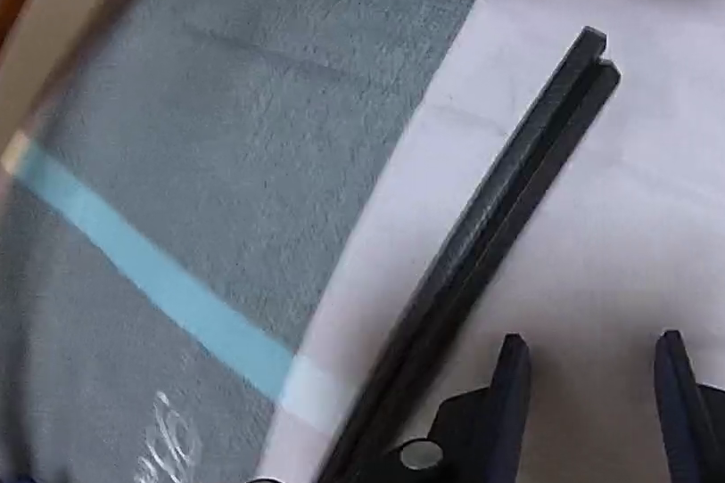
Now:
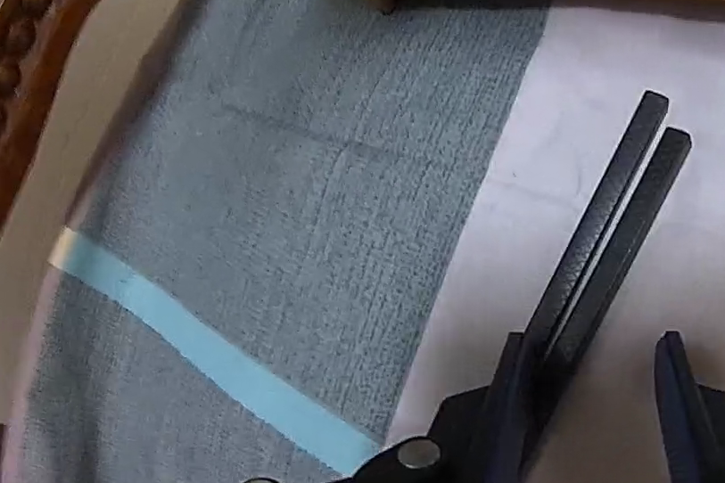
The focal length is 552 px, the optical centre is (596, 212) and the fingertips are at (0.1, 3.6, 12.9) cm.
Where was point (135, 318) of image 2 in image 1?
[74, 228]
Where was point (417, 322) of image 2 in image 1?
[342, 232]
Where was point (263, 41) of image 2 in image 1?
out of view
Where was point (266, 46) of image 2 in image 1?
out of view
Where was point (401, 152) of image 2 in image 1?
[345, 71]
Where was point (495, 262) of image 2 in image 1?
[422, 177]
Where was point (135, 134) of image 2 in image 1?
[97, 51]
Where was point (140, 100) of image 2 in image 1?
[106, 18]
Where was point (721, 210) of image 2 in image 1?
[647, 146]
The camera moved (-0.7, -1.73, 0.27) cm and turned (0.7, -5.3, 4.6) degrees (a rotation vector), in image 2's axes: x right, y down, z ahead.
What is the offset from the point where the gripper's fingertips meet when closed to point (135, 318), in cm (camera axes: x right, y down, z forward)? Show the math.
Same point in image 1: (74, 228)
Lens distortion: too large to triangulate
Estimated depth ≈ 14.9 cm
Right of the camera ≈ -17.3 cm
Down from the camera ≈ 4.0 cm
Offset = (right, down, depth) - fingertips = (-17.3, 4.0, 14.9) - (0.1, 3.6, 12.9) = (-17.4, 0.4, 2.0) cm
Between the fingers? no
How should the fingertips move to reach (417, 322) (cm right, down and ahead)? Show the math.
Same point in image 1: (342, 232)
Lens distortion: large, but it mostly cancels out here
Corrected for the turn = (342, 232) rotated by (-0.7, 5.3, -4.6) degrees = (404, 255)
Shift in y = 255 - 322 = -67 px
Pixels from centre = 255 - 212 = 43 px
Depth = (focal length · move down - pixels from centre · move ahead) / shift = (552 · (-1.73) - 43 · 0.27) / (-67) = (-954.96 - 11.61) / (-67) = -966.57 / (-67) = 14.4 cm
Right of the camera ≈ -4.9 cm
Down from the camera ≈ 3.0 cm
Offset = (right, down, depth) - fingertips = (-4.9, 3.0, 14.4) - (0.1, 3.6, 12.9) = (-5.0, -0.6, 1.5) cm
Between the fingers? no
